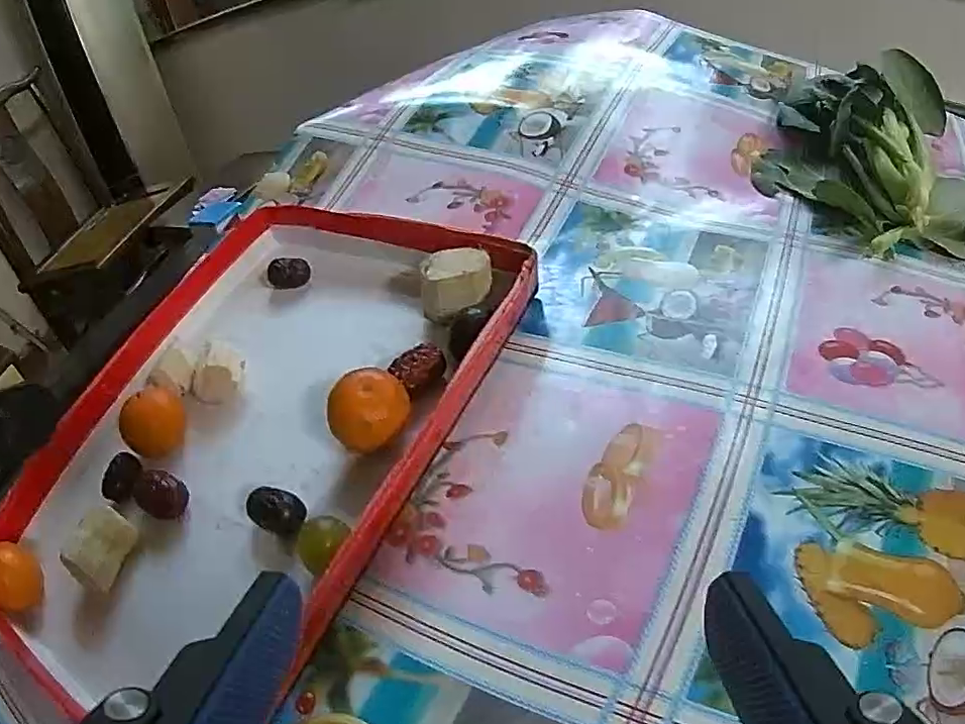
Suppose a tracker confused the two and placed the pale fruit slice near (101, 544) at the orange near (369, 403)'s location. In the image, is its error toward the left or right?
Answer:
right
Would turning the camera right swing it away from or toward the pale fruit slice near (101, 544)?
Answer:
away from
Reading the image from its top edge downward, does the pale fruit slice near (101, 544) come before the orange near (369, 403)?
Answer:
no
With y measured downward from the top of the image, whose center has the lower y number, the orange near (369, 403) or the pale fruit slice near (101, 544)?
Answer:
the orange
